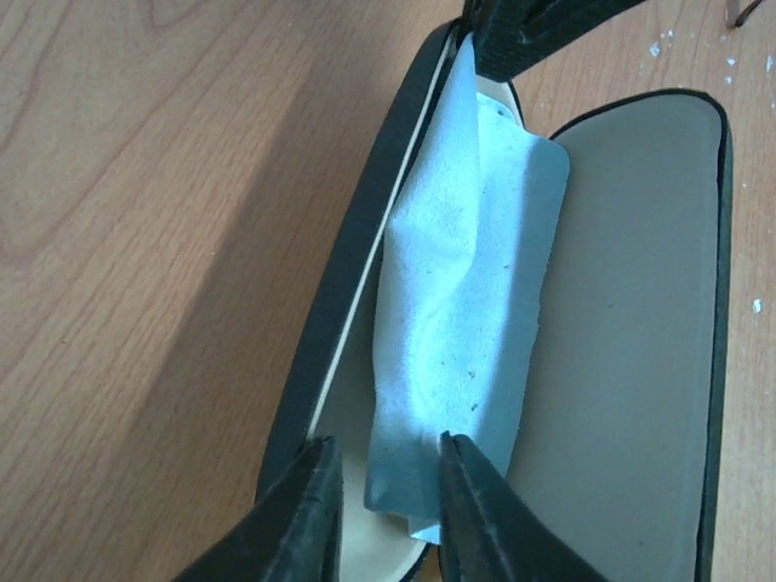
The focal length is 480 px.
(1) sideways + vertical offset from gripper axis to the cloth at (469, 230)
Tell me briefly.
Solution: It's 19 mm right and 37 mm up.
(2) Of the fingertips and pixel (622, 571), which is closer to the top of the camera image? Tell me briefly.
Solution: The fingertips are nearer the top of the camera image than pixel (622, 571).
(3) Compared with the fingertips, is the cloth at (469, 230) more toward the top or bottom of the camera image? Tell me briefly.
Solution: The cloth at (469, 230) is closer to the top edge than the fingertips.
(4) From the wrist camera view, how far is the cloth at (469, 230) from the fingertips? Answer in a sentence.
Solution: From the end effector fingertips to the cloth at (469, 230) it is 57 mm.
